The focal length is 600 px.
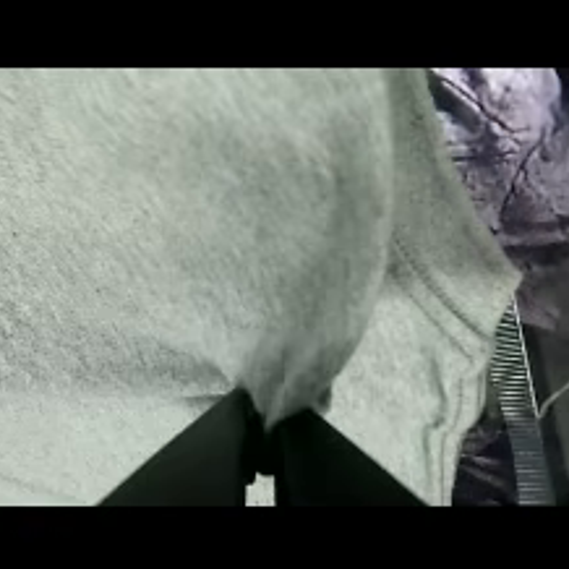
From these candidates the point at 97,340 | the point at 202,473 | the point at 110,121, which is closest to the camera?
the point at 202,473

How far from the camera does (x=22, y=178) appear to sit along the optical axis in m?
0.175

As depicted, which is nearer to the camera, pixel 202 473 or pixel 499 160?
pixel 202 473

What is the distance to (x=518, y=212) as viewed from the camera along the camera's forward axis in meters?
0.190

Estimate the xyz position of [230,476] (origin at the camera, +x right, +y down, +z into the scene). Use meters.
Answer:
(-0.012, 0.043, 0.130)

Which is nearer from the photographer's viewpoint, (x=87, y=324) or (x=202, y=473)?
(x=202, y=473)

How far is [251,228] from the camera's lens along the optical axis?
17.6 centimetres

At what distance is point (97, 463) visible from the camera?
24.1 cm

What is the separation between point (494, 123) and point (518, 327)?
0.082 m

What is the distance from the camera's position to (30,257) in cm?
19.0

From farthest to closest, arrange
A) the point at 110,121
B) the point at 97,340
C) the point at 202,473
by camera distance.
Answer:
the point at 97,340 → the point at 110,121 → the point at 202,473

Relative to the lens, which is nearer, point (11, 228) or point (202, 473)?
point (202, 473)

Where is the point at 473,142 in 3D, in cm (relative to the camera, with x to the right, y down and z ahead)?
(5.3, -4.0, 17.6)

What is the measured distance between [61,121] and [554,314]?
0.566ft

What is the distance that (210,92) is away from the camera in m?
0.157

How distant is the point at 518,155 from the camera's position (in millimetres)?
177

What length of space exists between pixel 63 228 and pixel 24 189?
16 millimetres

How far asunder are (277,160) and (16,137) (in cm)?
7.4

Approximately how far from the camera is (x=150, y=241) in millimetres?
186

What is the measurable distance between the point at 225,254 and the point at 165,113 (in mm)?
44

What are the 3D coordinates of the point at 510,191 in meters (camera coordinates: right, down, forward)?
(0.067, -0.027, 0.185)

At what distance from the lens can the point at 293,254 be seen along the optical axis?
0.579ft
